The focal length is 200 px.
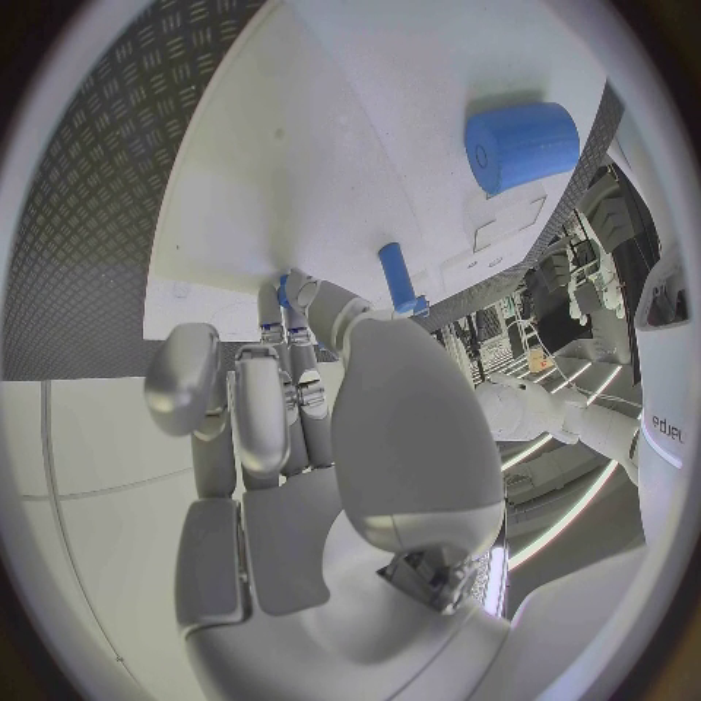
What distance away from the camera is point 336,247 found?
0.429 feet

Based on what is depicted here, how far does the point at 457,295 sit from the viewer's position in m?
0.345

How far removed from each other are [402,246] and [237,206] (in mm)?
124

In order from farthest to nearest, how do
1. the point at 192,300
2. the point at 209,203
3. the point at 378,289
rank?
the point at 378,289 → the point at 192,300 → the point at 209,203

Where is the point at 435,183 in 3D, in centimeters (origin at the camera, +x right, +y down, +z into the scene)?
(5.7, -8.2, 9.7)

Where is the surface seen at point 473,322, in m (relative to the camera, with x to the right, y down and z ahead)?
(0.571, -0.096, 0.754)

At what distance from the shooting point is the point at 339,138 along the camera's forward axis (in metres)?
0.065

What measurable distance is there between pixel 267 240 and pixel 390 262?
0.264 ft

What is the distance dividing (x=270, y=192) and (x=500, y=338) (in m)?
2.676

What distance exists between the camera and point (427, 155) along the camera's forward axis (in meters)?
0.080

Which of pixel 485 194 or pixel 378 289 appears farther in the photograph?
pixel 378 289

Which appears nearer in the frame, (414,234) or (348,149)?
(348,149)

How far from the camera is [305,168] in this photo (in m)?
0.073

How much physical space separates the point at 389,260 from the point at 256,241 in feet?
0.284

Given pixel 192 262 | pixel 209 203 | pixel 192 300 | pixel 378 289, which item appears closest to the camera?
pixel 209 203

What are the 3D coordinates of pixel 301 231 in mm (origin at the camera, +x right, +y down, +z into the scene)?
(-25, -56, 107)

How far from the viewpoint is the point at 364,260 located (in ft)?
0.510

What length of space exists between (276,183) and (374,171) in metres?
0.049

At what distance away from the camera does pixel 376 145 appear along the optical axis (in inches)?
2.83

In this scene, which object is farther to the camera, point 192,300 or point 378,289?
point 378,289

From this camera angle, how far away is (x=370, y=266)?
0.166m

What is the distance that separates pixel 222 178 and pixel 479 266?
0.292 metres

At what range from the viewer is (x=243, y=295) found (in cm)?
14.8
